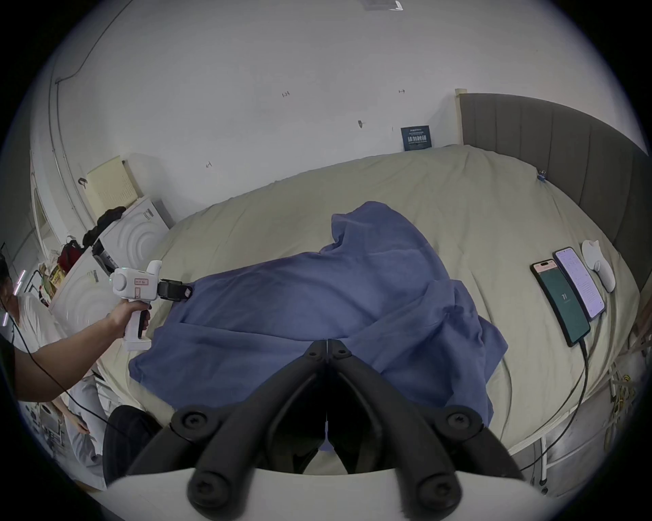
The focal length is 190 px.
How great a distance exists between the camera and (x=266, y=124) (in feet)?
2.86

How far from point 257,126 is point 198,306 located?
3.310ft

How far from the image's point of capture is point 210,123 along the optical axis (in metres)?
0.83

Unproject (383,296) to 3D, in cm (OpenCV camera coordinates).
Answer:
(8.2, 5.1, 26.4)

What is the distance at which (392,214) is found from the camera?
367 mm

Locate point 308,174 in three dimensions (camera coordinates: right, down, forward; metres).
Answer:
(-0.092, -0.440, 0.914)

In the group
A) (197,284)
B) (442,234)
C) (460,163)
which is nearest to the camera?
(442,234)

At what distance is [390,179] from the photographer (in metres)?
0.57

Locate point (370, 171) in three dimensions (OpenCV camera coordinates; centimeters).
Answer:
(17.3, -34.6, 68.1)

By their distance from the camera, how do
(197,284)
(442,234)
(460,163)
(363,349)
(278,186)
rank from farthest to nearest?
1. (278,186)
2. (460,163)
3. (197,284)
4. (442,234)
5. (363,349)

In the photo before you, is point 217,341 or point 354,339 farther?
point 217,341

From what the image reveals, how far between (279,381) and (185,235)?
3.410 ft

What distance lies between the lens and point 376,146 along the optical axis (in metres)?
0.94

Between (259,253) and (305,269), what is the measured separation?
17.2 cm

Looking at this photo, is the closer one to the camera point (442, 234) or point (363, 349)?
point (363, 349)

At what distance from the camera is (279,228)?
0.52 metres

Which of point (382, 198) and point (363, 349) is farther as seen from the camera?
point (382, 198)

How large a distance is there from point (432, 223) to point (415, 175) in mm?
283

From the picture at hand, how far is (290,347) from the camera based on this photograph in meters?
0.24

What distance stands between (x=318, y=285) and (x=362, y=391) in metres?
0.25

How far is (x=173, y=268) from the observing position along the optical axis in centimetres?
56.8

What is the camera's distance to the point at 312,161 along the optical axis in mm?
1016

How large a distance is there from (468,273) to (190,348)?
492 mm
